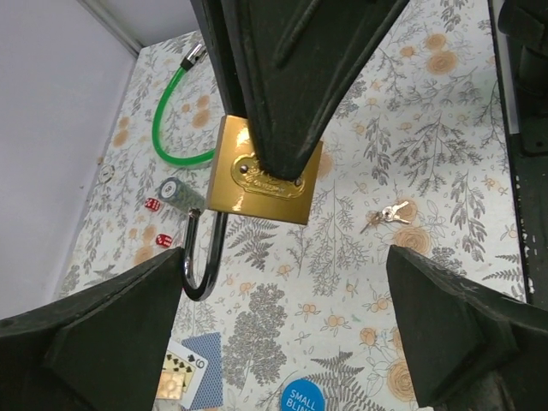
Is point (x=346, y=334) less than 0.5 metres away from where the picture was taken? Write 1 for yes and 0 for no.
1
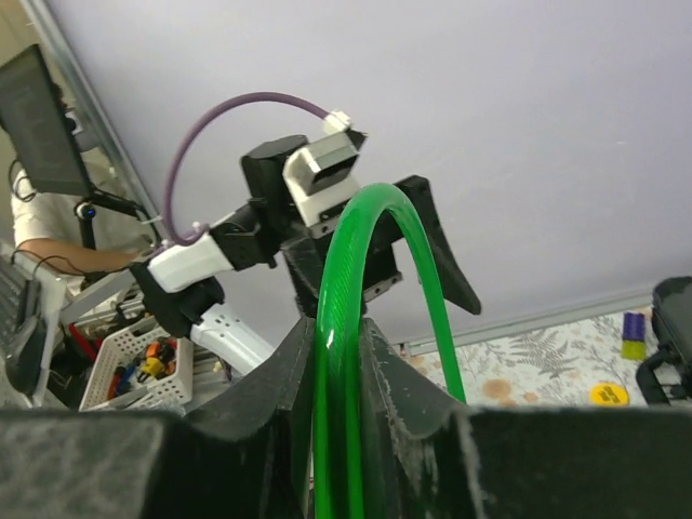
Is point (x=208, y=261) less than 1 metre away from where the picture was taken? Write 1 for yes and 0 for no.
1
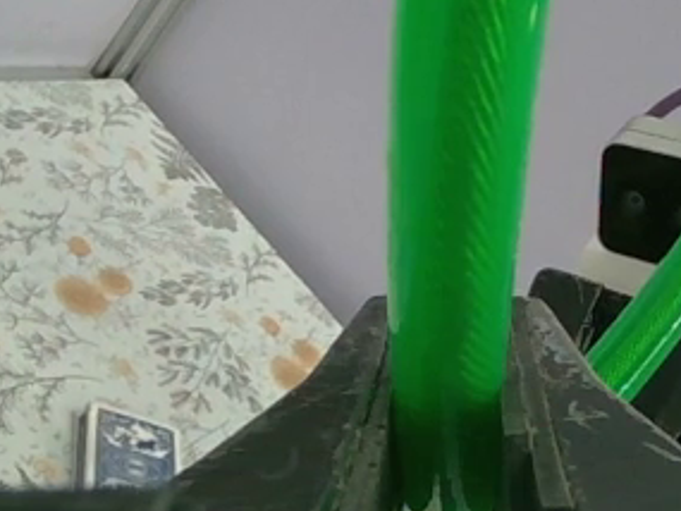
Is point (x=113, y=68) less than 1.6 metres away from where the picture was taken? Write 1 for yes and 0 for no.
1
